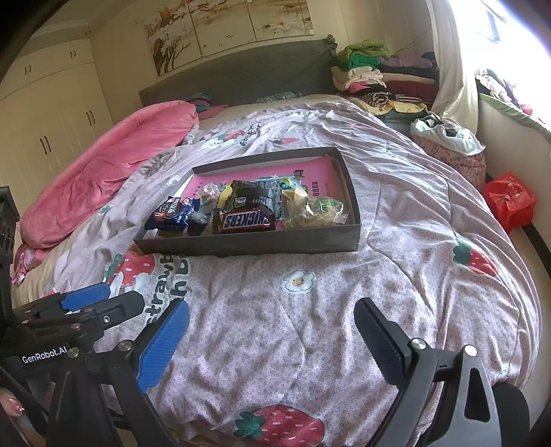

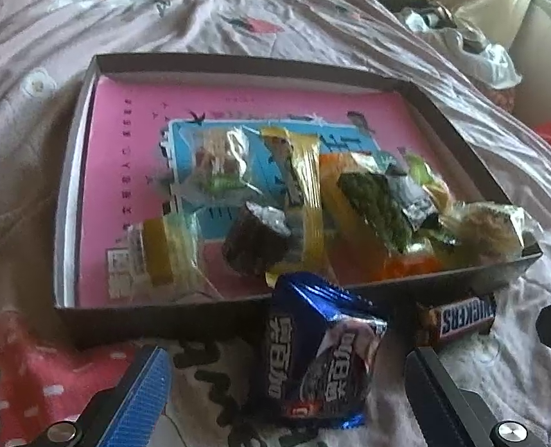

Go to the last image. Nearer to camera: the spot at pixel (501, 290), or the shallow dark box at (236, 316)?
the shallow dark box at (236, 316)
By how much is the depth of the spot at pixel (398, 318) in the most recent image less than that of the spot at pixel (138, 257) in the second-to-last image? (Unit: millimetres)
46 mm
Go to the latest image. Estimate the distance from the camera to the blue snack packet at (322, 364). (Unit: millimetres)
154 mm
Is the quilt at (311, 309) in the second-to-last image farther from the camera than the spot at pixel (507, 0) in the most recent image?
no
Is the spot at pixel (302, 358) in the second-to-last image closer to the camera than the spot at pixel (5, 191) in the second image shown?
yes
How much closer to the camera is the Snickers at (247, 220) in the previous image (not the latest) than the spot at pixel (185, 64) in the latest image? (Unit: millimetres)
87 mm
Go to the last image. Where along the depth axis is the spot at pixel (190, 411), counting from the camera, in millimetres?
152 mm
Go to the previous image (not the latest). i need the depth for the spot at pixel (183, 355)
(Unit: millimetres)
166 mm
